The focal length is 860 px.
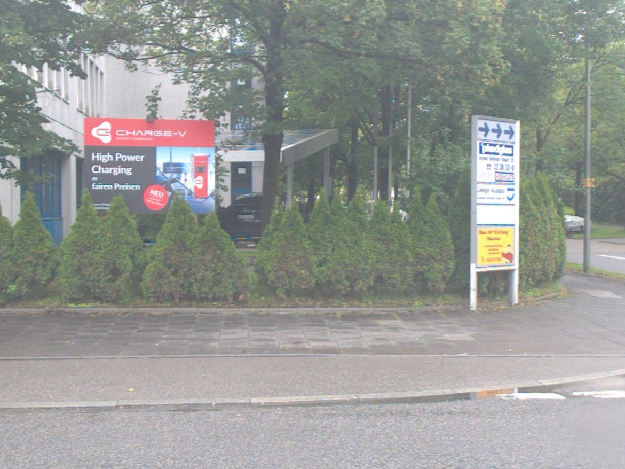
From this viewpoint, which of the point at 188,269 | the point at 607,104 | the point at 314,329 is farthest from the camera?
the point at 607,104

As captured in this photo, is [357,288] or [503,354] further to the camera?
[357,288]

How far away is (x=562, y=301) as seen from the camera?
47.4 ft

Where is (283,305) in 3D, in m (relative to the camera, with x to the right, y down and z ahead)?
(-0.42, 0.99, 12.60)

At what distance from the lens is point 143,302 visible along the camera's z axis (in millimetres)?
12505

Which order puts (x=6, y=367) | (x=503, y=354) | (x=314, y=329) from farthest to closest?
(x=314, y=329) > (x=503, y=354) > (x=6, y=367)

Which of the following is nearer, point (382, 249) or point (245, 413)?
point (245, 413)

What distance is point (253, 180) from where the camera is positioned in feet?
118

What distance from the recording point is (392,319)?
12.0m

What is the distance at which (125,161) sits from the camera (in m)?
13.4

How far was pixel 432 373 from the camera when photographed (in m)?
8.74

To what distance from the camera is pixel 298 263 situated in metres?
12.6

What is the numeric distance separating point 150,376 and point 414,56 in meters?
7.16

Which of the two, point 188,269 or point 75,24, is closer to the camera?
point 188,269

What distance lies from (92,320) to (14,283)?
139 centimetres

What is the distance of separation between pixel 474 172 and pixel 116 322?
5684mm

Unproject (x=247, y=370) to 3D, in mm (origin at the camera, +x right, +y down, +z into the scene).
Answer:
(-662, 1315, 8760)

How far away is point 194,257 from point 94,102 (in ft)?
71.5

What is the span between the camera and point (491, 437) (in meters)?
6.41

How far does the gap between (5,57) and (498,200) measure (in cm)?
758

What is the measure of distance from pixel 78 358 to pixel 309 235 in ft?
14.4

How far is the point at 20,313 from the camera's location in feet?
40.1

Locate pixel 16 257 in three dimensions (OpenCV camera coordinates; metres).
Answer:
(-4.19, 0.31, 12.23)
